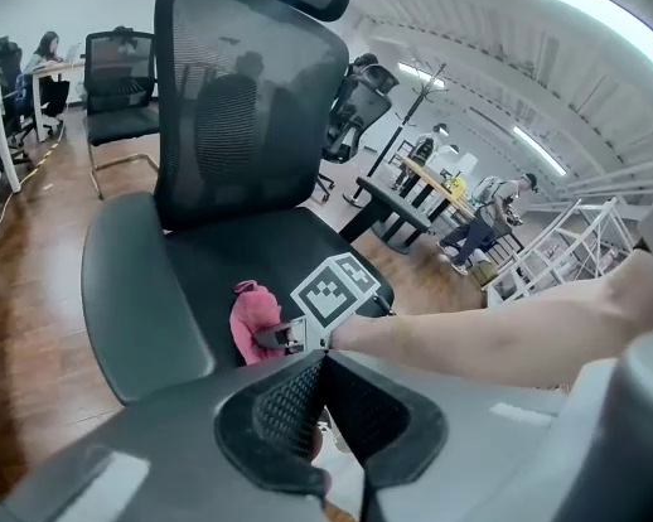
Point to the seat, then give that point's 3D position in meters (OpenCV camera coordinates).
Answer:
[218,246], at (-0.242, -0.033, 0.393)

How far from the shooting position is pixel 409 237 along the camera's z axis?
2033 millimetres

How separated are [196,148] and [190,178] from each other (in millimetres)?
61

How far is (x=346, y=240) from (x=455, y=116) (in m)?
5.905

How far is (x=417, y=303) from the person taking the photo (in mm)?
1478

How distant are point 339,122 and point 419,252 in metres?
1.594

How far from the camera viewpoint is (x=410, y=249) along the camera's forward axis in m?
2.050

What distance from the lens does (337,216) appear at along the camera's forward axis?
1.766 m

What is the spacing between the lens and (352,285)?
206mm

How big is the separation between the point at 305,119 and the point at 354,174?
2691 millimetres

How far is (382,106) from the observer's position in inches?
49.66

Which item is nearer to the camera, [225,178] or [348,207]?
[225,178]

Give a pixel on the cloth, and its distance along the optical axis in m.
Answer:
(252, 320), 0.288 m

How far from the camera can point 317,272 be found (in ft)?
0.710

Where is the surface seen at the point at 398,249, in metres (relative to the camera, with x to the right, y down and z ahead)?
(0.734, -0.122, 1.871)

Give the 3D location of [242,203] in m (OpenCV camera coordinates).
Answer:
(-0.217, -0.150, 0.461)

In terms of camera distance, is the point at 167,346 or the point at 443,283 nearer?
the point at 167,346

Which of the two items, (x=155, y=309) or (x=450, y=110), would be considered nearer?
(x=155, y=309)

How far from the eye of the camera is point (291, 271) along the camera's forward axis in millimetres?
433
